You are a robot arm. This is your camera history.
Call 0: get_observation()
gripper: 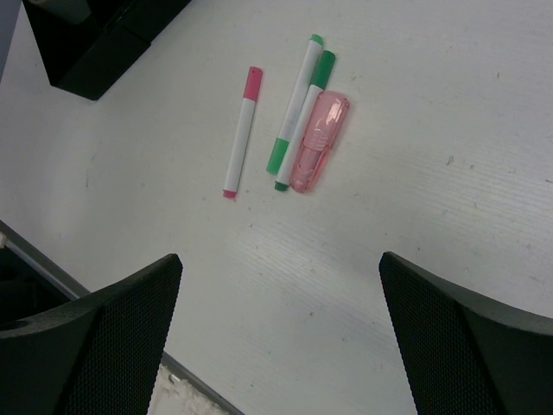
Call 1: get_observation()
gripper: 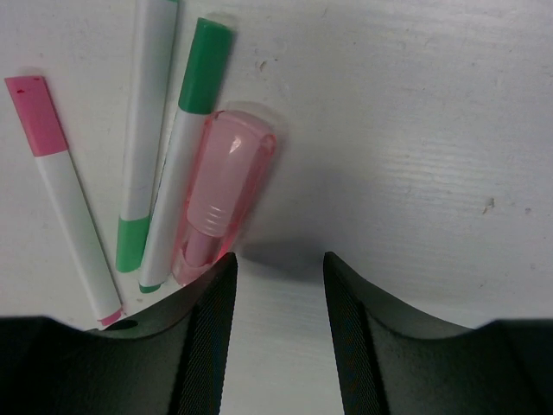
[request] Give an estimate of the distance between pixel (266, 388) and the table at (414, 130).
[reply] About 6.3 in, straight-line.
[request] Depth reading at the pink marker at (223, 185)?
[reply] The depth is 5.2 in.
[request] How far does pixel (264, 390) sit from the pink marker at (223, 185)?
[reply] About 5.2 in.
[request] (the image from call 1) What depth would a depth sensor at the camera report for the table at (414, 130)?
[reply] Its depth is about 4.8 in.
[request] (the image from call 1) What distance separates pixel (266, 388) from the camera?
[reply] Approximately 7.7 in.
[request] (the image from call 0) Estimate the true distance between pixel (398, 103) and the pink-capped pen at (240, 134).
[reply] Looks like 5.4 in.
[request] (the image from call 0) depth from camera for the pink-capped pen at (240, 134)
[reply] Approximately 12.2 in.
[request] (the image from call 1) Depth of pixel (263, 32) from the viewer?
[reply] Roughly 4.6 in from the viewpoint.
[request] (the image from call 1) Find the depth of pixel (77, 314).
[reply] 7.5 in.
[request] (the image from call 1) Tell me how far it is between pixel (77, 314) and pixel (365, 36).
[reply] approx 7.9 in
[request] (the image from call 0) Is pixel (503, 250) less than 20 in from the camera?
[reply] Yes
